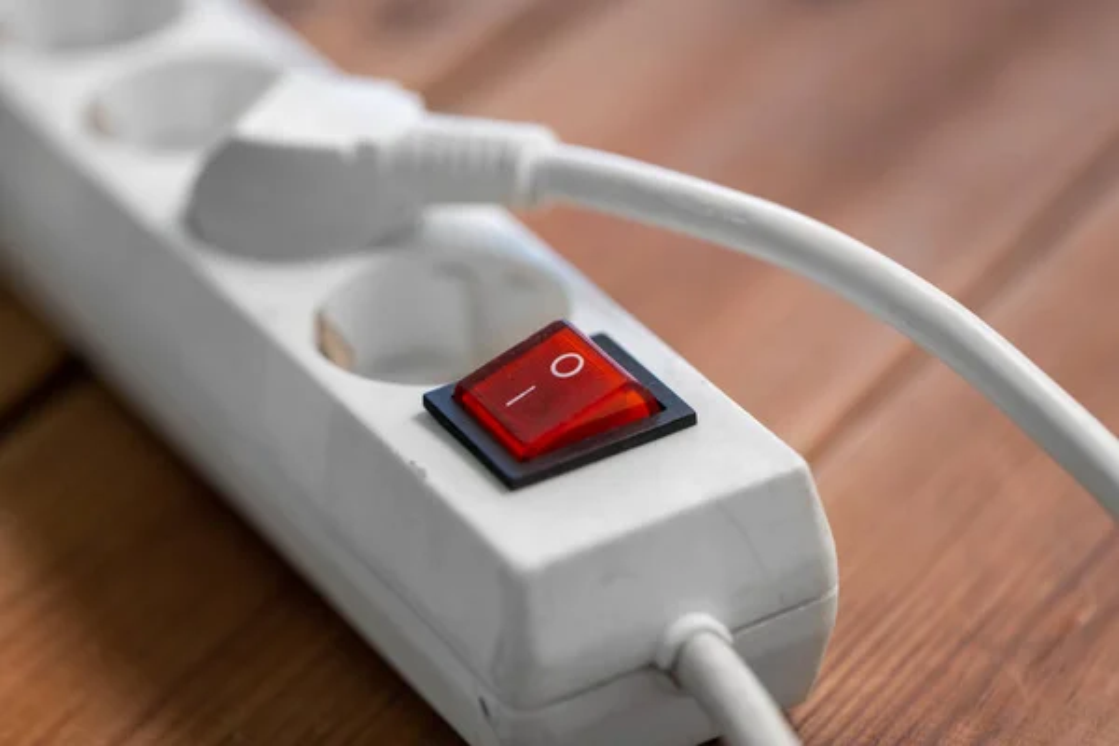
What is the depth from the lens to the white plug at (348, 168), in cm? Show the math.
Edge pixels: (204, 160), (525, 188)
Physical size parallel to the image plane ≈ 5.1 cm
Size in pixels = √((525 - 204)² + (188 - 160)²) = 322 px
Focal length ≈ 3390 px
Distance = focal length × physical size / size in pixels = 3390 × 5.1 / 322 = 53.7 cm
